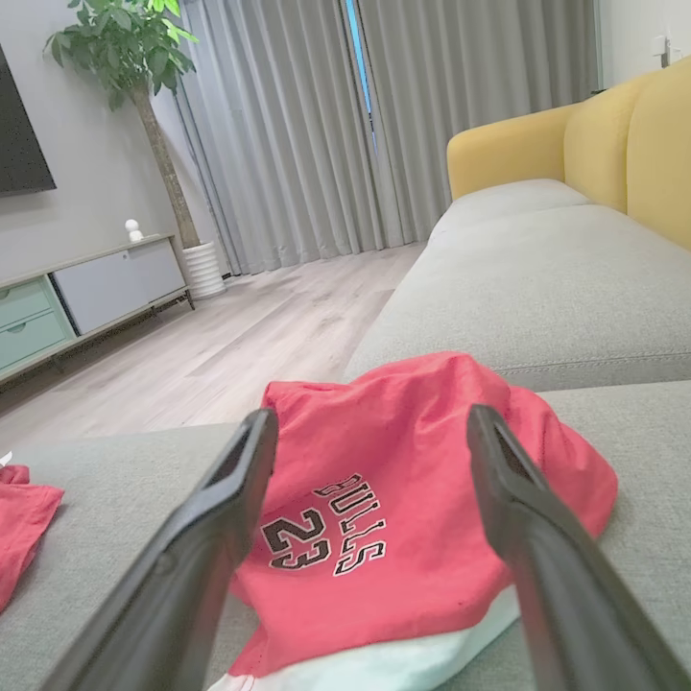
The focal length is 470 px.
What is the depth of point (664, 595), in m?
0.206
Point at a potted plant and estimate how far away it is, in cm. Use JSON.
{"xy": [123, 39], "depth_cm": 267.3}
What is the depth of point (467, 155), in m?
2.504
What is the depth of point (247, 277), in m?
3.838
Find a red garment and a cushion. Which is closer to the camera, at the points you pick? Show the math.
Red garment: at (370, 569), depth ≈ 21.6 cm
Cushion: at (554, 291), depth ≈ 65.6 cm
Depths: 21.6 < 65.6
Answer: red garment
